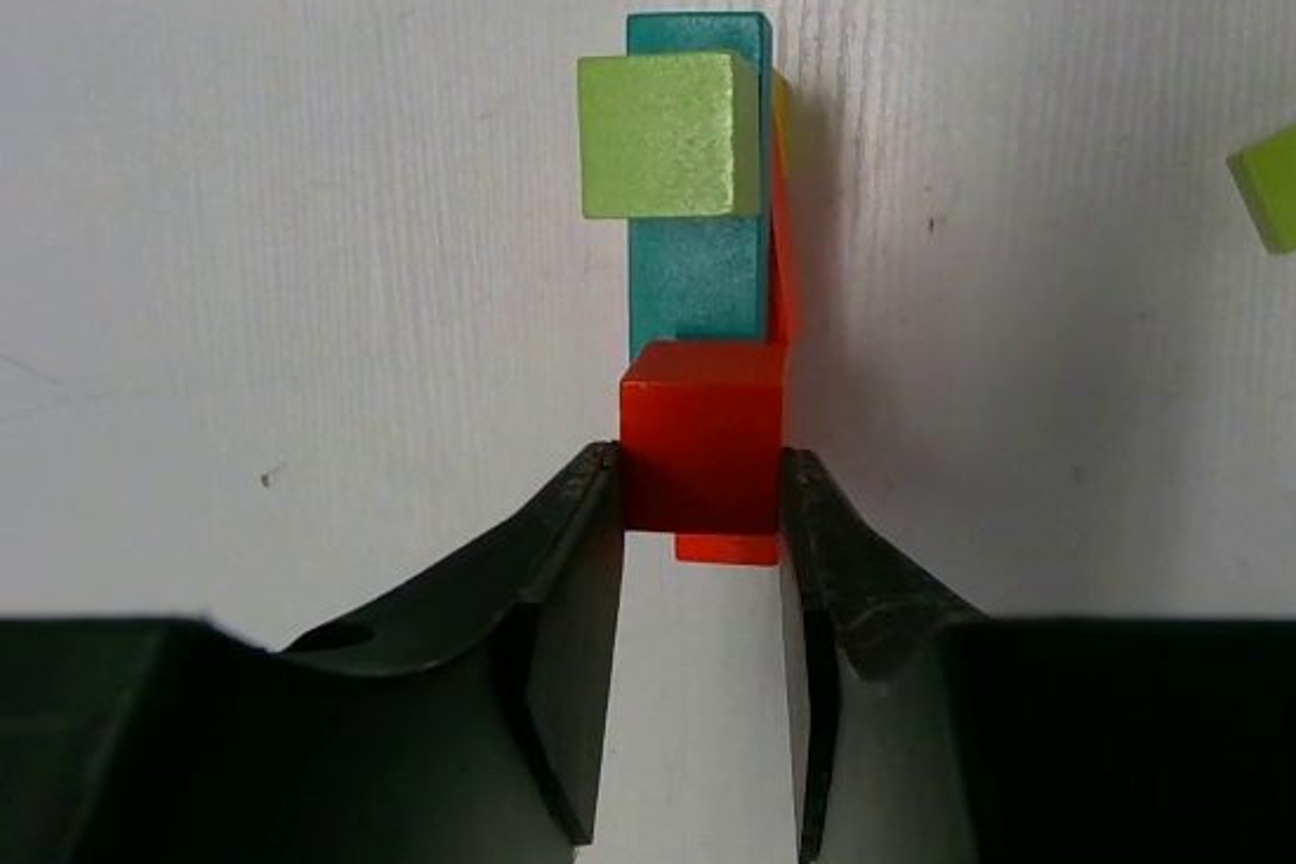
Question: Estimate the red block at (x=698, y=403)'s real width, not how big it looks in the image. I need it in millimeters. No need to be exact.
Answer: approx. 25 mm

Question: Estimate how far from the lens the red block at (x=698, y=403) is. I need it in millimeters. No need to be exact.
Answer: approx. 143 mm

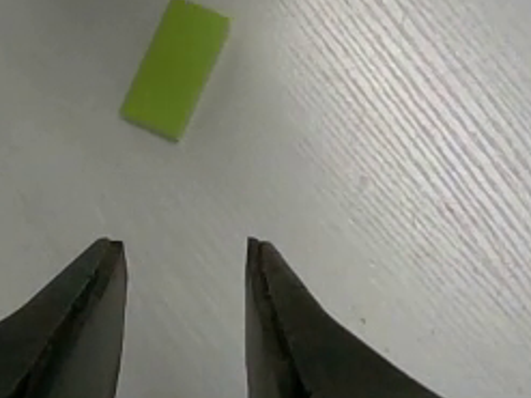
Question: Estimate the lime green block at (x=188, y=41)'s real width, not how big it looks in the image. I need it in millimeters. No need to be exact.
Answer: approx. 26 mm

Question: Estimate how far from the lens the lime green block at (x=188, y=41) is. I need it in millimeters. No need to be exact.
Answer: approx. 322 mm

